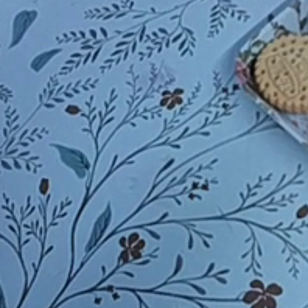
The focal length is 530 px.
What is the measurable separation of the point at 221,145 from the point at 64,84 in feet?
0.37

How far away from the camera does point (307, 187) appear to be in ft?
0.90

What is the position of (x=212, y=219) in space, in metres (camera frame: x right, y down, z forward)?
(0.031, 0.035, 0.281)

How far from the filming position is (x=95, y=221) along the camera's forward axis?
299 mm

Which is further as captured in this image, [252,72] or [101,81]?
[101,81]

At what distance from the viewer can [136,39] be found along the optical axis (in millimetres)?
337

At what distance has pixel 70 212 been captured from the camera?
1.003 ft

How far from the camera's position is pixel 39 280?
296 mm

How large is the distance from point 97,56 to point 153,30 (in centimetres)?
4.0

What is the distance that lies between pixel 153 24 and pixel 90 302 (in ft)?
0.58

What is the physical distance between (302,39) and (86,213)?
15.8 cm

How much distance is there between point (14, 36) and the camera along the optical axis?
36.8 centimetres

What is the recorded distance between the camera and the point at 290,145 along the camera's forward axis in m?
0.28

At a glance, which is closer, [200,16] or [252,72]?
[252,72]

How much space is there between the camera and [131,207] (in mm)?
296

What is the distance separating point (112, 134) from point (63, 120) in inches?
1.43

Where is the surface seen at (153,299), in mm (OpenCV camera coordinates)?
(-2, 76, 275)

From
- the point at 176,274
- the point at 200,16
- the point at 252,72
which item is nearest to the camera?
the point at 176,274

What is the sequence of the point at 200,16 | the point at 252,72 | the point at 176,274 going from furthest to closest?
the point at 200,16 → the point at 252,72 → the point at 176,274

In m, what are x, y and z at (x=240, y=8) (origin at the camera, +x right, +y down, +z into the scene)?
(0.052, -0.093, 0.326)

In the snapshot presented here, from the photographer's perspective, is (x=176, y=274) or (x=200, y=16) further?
(x=200, y=16)

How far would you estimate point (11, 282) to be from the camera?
0.30m

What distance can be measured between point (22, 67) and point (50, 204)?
0.10 meters
